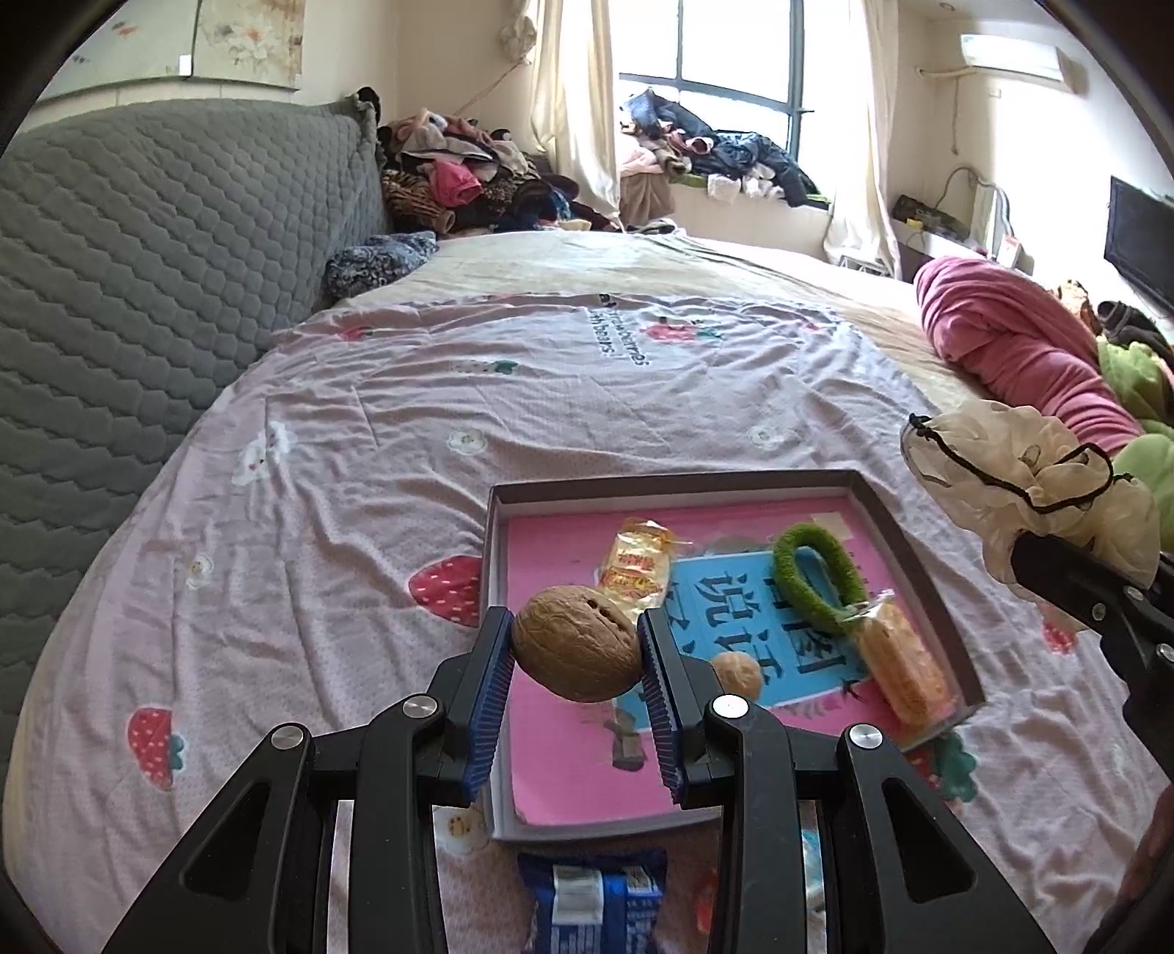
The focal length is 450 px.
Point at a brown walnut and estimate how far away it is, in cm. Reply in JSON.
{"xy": [577, 646], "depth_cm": 10.4}
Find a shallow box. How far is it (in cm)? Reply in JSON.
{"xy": [891, 539], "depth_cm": 30.8}
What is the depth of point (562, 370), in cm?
50.3
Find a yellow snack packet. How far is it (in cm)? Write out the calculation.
Location: (639, 566)
Opposite edges: (608, 556), (667, 585)
Size in pixels = sqrt((667 - 608)^2 + (585 - 556)^2) = 66 px
Physical size: about 4.1 cm
Depth = focal length * physical size / size in pixels = 450 * 4.1 / 66 = 28.0 cm
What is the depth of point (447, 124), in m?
1.349
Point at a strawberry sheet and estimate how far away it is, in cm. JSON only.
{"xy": [331, 478], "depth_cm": 36.1}
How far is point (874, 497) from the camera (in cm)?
32.9
